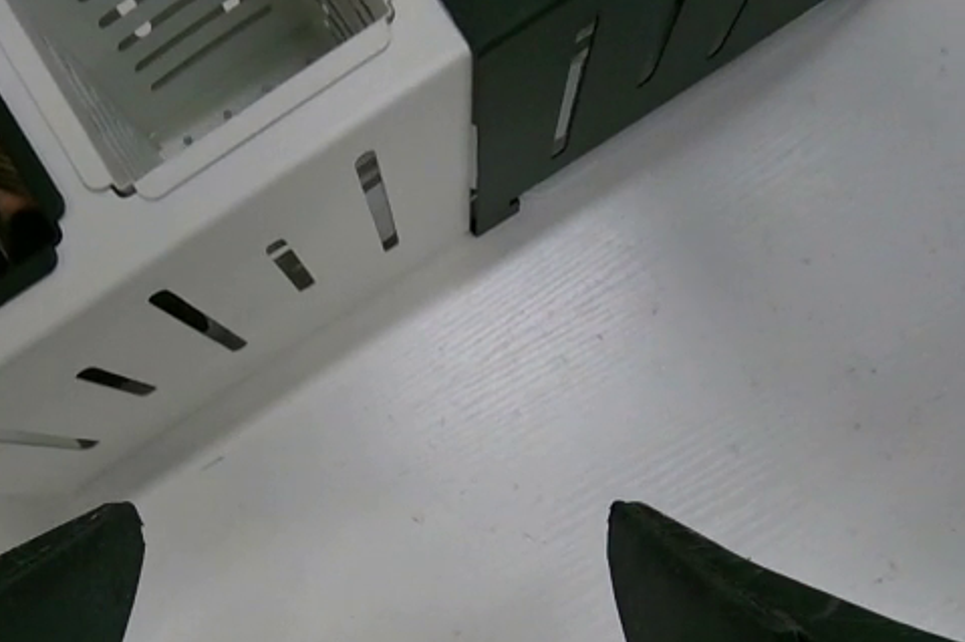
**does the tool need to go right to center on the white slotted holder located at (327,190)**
nope

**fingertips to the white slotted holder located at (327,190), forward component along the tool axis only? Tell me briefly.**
9.0 cm ahead.

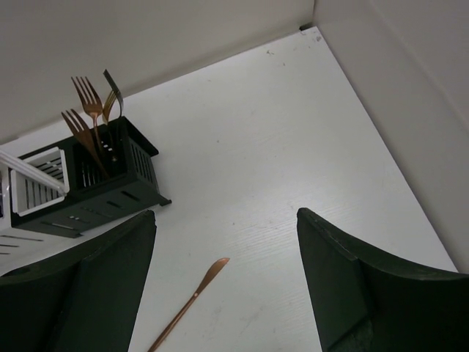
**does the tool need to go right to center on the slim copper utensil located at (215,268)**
nope

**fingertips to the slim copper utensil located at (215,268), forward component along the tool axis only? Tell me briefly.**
10.4 cm ahead.

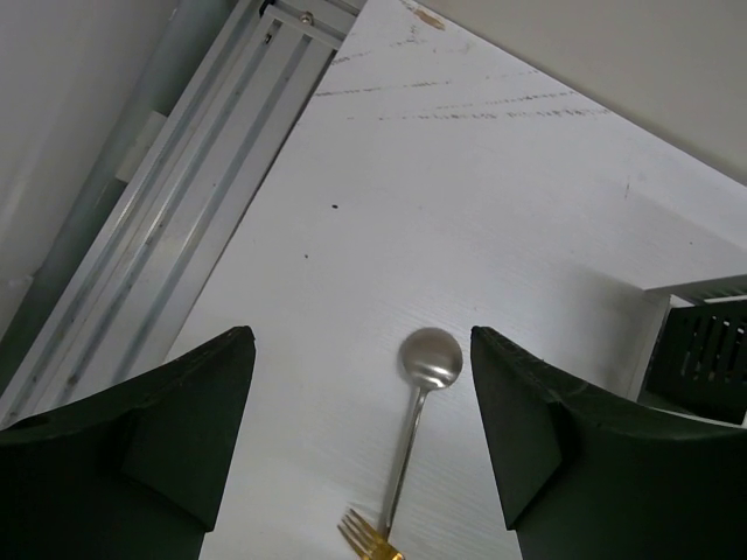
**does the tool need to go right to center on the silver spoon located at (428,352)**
yep

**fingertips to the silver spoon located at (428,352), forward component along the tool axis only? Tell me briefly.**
10.7 cm ahead.

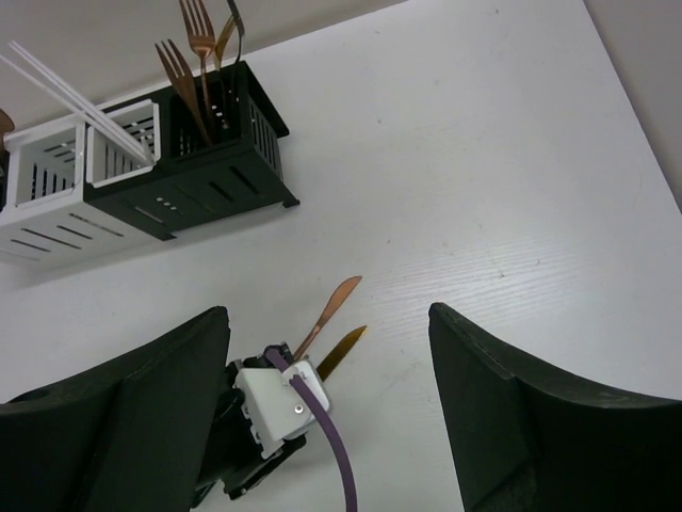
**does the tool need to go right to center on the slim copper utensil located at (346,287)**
yep

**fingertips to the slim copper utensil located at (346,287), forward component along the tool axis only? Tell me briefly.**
19.2 cm ahead.

